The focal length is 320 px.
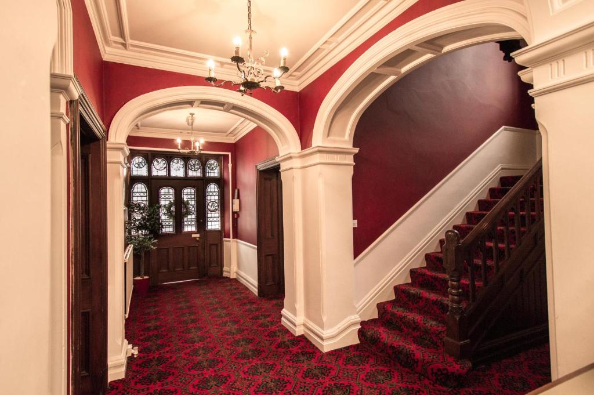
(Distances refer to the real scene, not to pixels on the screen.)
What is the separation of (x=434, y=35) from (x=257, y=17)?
4.74 feet

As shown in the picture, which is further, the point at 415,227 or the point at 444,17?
the point at 415,227

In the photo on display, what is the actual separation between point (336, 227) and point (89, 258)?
2.42 metres

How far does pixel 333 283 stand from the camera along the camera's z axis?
3.68 m

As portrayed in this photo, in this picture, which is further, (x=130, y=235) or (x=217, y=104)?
(x=130, y=235)

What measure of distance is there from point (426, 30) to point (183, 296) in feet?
17.9

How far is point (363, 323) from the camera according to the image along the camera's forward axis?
3.87 meters

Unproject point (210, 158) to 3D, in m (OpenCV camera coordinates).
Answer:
(-1.97, -0.90, 7.34)

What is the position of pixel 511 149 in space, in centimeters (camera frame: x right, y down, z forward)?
(362, -81, 541)

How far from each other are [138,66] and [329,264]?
9.63ft

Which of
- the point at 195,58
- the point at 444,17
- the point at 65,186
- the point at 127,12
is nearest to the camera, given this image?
the point at 65,186

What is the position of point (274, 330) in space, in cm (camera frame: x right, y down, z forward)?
(-29, 171, 412)

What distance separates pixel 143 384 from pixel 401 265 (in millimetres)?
3157

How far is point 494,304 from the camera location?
3.07m

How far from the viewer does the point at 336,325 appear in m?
3.66

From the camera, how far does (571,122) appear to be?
53.8 inches

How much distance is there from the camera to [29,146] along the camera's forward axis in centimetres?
87

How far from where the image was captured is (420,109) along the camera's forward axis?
4.43 m

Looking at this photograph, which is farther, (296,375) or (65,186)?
(296,375)

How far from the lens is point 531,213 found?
413 centimetres

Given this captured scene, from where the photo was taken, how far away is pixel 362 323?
12.7ft

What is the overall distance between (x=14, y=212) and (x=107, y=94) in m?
2.85

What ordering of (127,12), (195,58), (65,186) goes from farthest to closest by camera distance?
(195,58)
(127,12)
(65,186)
